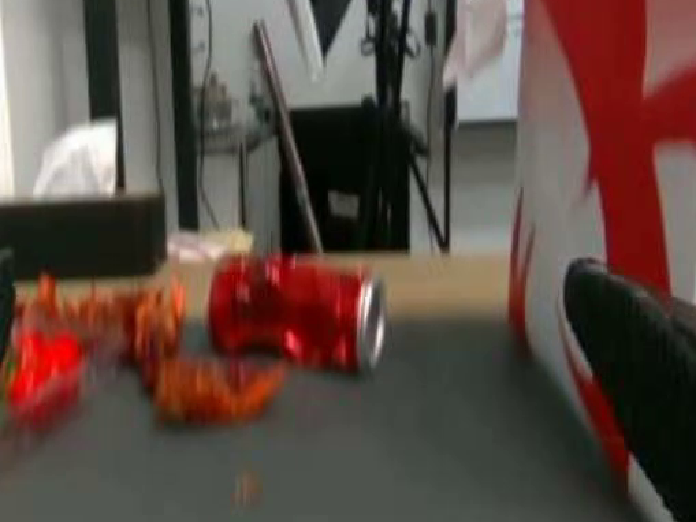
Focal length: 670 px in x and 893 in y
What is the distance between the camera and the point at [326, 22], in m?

Roughly 1.461 m from the viewpoint.

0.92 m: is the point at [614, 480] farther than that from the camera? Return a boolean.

False

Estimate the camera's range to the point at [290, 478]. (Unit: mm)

About 373 mm from the camera.

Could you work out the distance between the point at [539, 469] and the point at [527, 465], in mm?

My estimate is 6 mm.

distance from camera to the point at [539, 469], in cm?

It's roughly 38.3 cm from the lens.

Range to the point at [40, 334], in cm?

Roughly 51.4 cm from the viewpoint.

